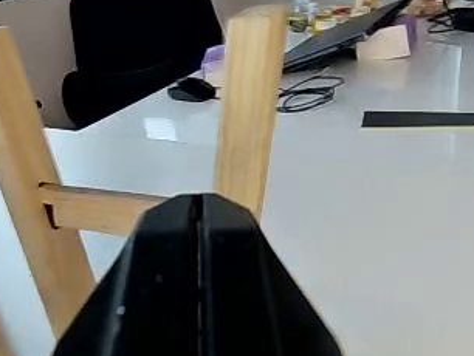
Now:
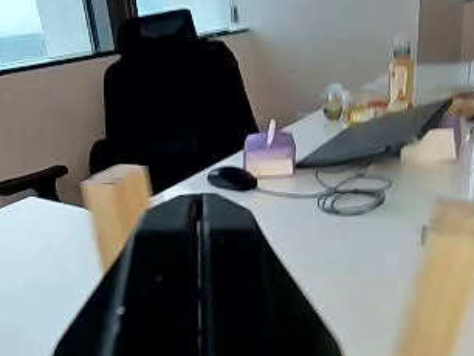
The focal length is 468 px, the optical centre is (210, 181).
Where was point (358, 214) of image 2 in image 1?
[307, 109]
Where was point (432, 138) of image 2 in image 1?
[386, 36]
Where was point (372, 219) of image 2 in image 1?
[320, 112]
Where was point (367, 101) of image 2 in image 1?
[332, 9]
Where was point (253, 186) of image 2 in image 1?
[212, 95]
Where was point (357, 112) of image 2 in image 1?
[321, 21]
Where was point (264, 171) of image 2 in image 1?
[223, 80]
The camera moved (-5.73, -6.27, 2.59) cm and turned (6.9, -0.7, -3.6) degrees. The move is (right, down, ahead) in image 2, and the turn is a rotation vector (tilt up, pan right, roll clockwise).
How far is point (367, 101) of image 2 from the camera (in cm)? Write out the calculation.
Match in image 1: (332, 9)
Lens distortion: small
Corrected for the turn = (332, 9) rotated by (-6.9, 0.7, 3.6) degrees = (342, 78)
Shift in x = 342 − 367 = -25 px
Pixels from centre = 342 − 210 = 132 px
Depth = (focal length × move right − pixels from centre × move ahead) / shift = (468 × (-5.73) − 132 × 2.59) / (-25) = (-2681.64 − 341.88) / (-25) = -3023.52 / (-25) = 120.9 cm
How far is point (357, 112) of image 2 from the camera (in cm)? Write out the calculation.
Match in image 1: (321, 21)
Lens distortion: small
Corrected for the turn = (321, 21) rotated by (-6.9, 0.7, 3.6) degrees = (331, 88)
Shift in x = 331 − 357 = -26 px
Pixels from centre = 331 − 210 = 121 px
Depth = (focal length × move right − pixels from centre × move ahead) / shift = (468 × (-5.73) − 121 × 2.59) / (-26) = (-2681.64 − 313.39) / (-26) = -2995.03 / (-26) = 115.2 cm
